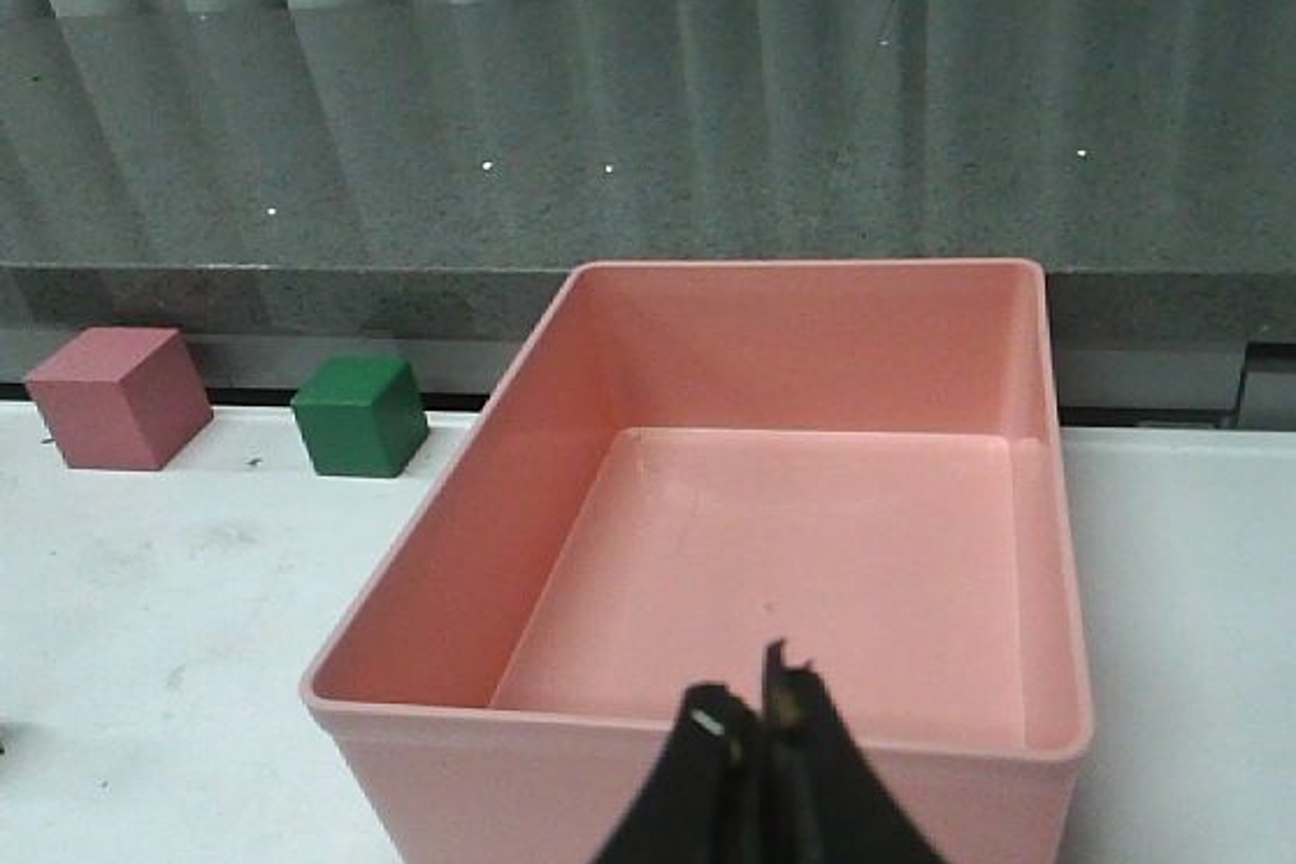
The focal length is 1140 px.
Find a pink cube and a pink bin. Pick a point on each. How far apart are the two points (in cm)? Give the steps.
Pink cube: at (121, 398), depth ≈ 63.3 cm
Pink bin: at (725, 458), depth ≈ 61.8 cm
Gap across the image ≈ 33.3 cm
Depth gap = 63.3 − 61.8 = 1.5 cm
Distance = √(gap across the image² + depth gap²) = √(33.3² + 1.5²) = 33.3 cm
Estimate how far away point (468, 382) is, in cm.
67.5
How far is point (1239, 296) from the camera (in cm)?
56.2
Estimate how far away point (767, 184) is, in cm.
70.5
